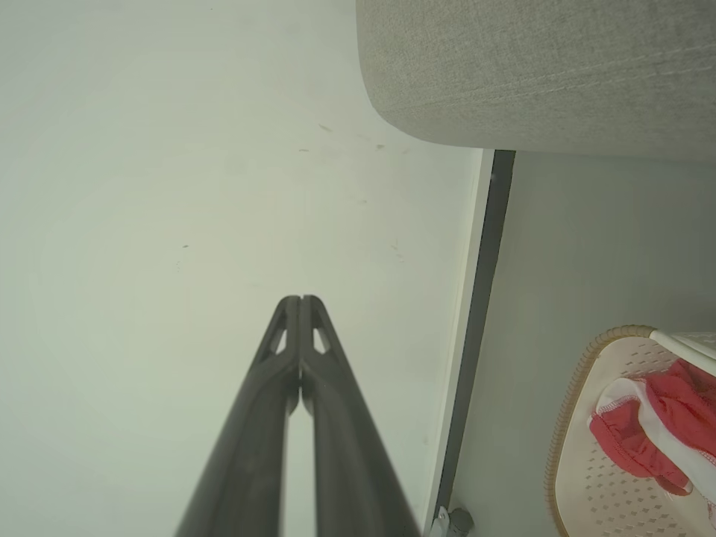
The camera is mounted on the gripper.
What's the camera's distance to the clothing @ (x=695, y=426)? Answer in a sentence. The clothing @ (x=695, y=426) sits 13.4 inches from the camera.
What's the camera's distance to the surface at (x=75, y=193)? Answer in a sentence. The surface at (x=75, y=193) sits 21.0 inches from the camera.
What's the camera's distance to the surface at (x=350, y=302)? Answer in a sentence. The surface at (x=350, y=302) sits 28.0 inches from the camera.
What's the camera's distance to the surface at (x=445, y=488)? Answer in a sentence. The surface at (x=445, y=488) sits 37.5 inches from the camera.
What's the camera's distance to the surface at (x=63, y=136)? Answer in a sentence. The surface at (x=63, y=136) sits 19.8 inches from the camera.
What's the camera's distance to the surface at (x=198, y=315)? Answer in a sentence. The surface at (x=198, y=315) sits 25.8 inches from the camera.
